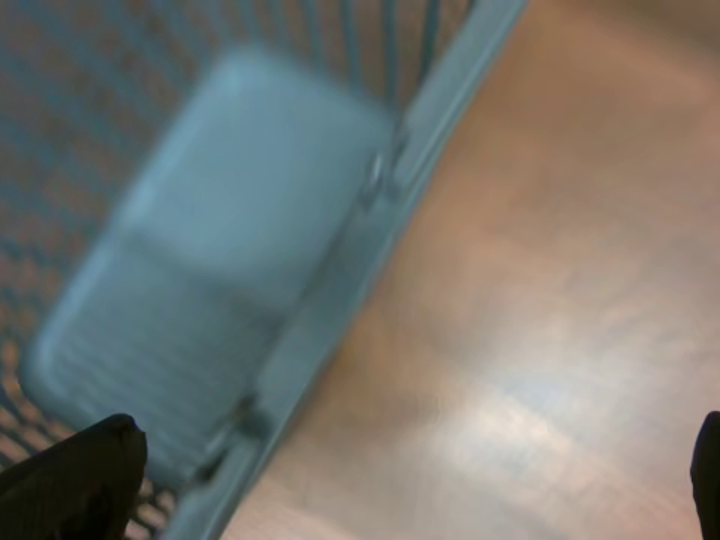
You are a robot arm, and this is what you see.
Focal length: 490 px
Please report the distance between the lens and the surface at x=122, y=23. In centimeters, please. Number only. 37.0
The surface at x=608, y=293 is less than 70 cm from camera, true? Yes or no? yes
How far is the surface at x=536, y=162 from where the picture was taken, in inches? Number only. 17.3
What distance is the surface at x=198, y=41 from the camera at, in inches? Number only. 17.1
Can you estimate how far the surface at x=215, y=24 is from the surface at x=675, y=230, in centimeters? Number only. 44.4
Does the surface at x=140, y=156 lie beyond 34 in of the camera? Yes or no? no
